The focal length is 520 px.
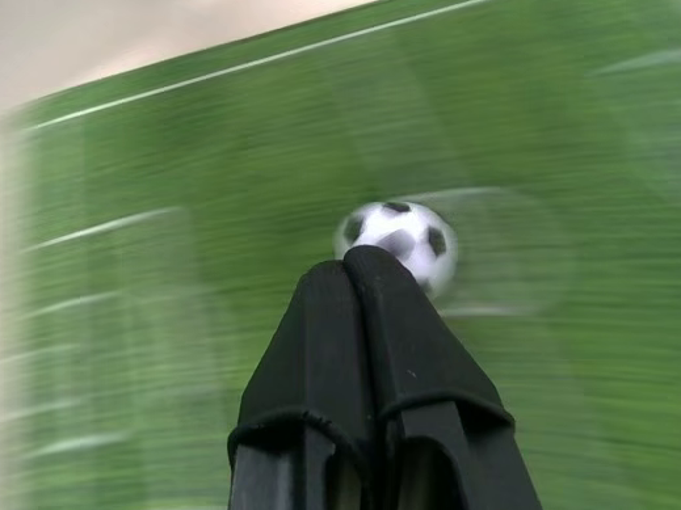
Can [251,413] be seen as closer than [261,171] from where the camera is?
Yes

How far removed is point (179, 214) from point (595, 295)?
0.113m

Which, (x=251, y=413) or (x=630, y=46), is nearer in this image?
(x=251, y=413)

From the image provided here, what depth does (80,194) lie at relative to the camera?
0.517ft

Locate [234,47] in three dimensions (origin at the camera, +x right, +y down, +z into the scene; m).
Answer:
(-0.038, -0.075, 0.182)

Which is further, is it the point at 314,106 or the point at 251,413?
the point at 314,106

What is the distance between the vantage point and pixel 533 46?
16.4 cm

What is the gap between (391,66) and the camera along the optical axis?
0.167 m

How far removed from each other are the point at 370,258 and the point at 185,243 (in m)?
0.075

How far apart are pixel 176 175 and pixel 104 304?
0.145 ft

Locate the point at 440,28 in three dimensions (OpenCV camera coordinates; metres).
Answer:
(0.034, -0.077, 0.173)

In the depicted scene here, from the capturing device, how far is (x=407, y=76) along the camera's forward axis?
164 mm

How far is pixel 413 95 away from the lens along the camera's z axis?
0.525ft

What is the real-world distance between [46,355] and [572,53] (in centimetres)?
17.8

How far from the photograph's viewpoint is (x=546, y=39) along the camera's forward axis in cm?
16.5

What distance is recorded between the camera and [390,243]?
0.120 meters

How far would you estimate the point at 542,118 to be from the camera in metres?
0.150

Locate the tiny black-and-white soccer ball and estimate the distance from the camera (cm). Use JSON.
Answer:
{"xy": [398, 241], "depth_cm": 12.1}
